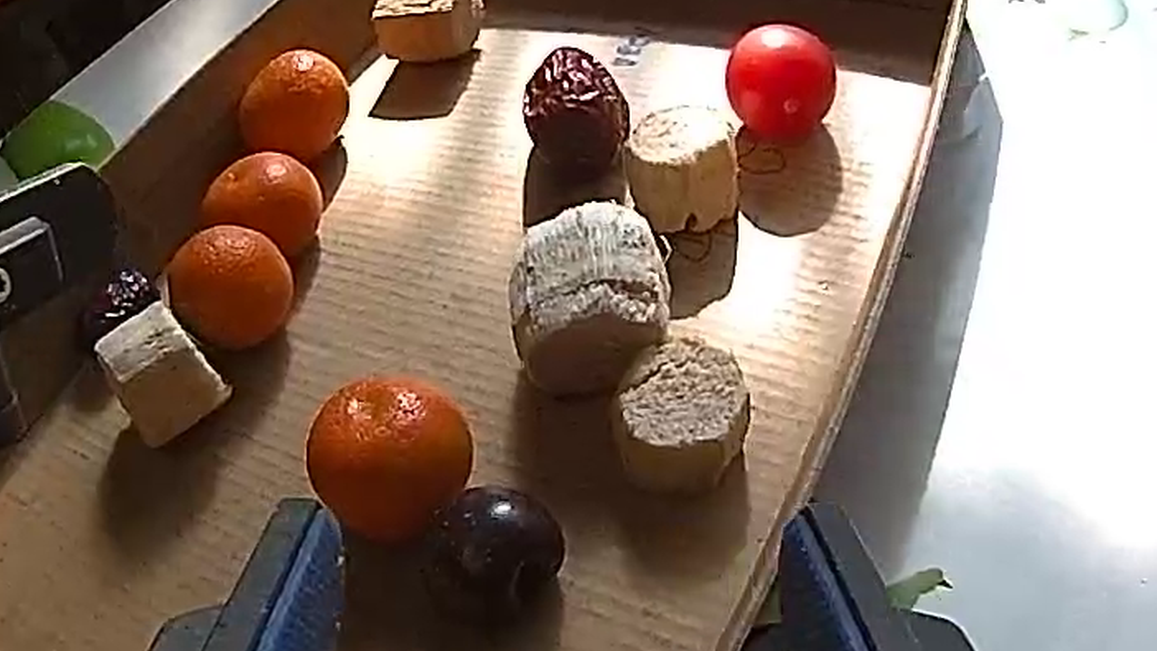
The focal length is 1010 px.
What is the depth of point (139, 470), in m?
0.231
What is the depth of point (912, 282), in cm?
22.5
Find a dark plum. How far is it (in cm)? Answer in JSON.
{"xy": [491, 554], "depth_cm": 17.6}
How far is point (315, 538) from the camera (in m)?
0.111
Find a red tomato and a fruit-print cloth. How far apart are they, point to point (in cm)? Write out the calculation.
Red tomato: pixel (780, 78), depth ≈ 24.9 cm
Fruit-print cloth: pixel (1147, 144), depth ≈ 23.7 cm
Offset across the image ≈ 10.3 cm
Depth offset = 24.9 - 23.7 = 1.2 cm
Total distance = sqrt(offset across the image^2 + depth offset^2) = sqrt(10.3^2 + 1.2^2) = 10.4 cm
